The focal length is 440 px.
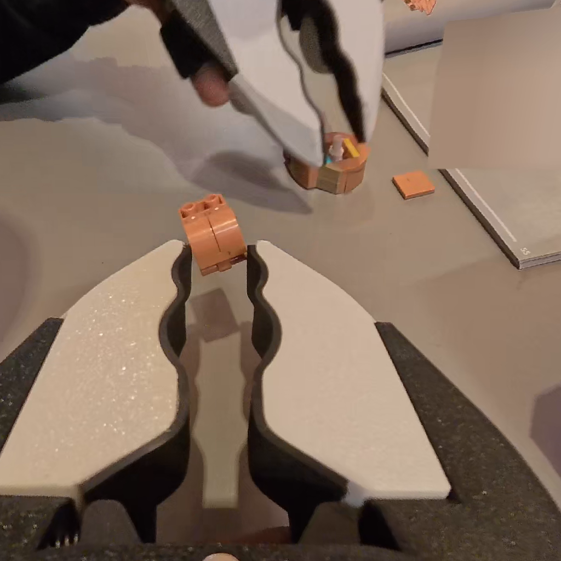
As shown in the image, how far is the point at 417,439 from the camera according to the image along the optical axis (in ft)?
0.24

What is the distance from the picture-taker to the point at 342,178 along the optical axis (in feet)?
0.77

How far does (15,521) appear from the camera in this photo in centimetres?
5.4

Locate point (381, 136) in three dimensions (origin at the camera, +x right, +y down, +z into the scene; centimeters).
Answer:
(5.6, -8.6, 27.3)

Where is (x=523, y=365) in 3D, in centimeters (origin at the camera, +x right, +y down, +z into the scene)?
(9.1, 3.3, 18.7)

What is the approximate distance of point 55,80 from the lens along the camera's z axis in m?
0.33

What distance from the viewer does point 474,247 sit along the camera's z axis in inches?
8.73

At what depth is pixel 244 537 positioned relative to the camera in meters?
0.15

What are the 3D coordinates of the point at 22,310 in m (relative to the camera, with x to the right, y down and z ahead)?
(-0.131, 0.015, 0.204)

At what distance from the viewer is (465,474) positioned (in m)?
0.07

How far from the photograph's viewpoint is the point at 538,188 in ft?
0.78

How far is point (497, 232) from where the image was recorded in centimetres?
22.0
